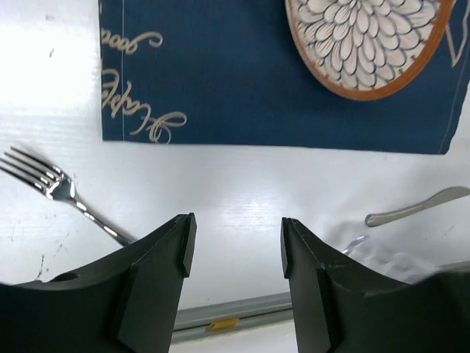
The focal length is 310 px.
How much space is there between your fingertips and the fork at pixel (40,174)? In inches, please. approximately 8.2 in
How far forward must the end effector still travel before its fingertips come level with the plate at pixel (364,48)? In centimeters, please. approximately 25.2 cm
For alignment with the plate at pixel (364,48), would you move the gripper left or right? right
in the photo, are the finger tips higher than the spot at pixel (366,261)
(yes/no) yes
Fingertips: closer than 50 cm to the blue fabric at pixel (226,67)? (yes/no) yes
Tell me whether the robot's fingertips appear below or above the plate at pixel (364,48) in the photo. below
